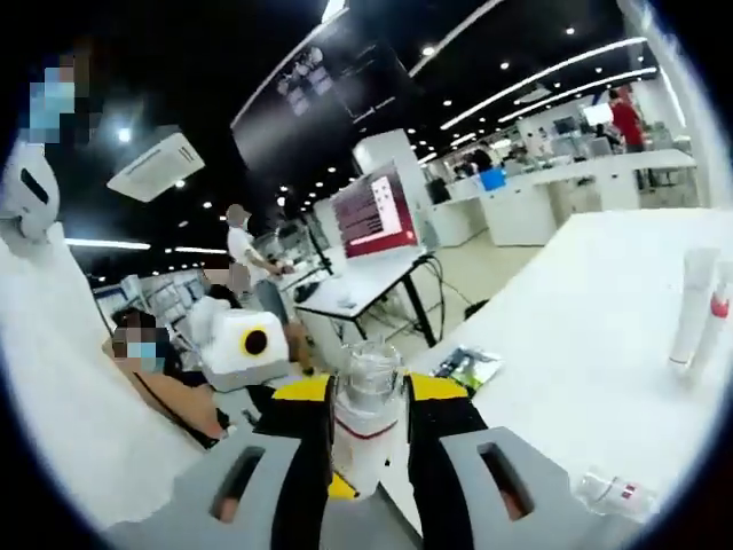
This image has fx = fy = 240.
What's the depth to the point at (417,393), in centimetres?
approx. 8.7 centimetres
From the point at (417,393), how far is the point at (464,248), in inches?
approx. 145.4 inches
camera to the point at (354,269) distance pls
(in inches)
approx. 27.8 inches
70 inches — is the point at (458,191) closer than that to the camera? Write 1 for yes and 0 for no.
0
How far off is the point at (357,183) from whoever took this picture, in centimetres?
approx. 67.7 centimetres
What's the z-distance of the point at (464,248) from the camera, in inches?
approx. 136.5 inches
